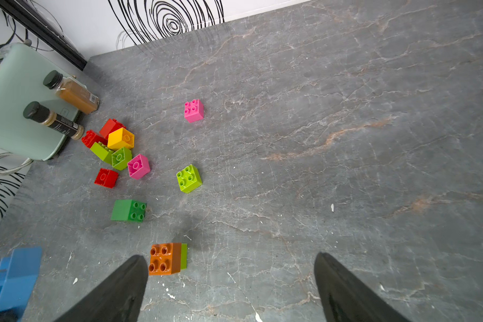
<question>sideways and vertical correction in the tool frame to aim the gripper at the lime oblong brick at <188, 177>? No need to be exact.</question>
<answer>left by 0.07 m / down by 0.06 m</answer>
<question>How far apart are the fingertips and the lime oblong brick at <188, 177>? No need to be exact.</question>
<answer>0.20 m</answer>
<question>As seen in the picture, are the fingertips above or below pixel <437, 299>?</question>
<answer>above</answer>
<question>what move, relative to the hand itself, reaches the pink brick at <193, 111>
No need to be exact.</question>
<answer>left by 0.07 m / up by 0.01 m / forward by 0.28 m</answer>
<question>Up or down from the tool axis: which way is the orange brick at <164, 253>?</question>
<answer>down</answer>
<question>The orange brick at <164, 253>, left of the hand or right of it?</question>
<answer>left</answer>
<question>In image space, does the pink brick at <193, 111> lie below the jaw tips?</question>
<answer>no</answer>
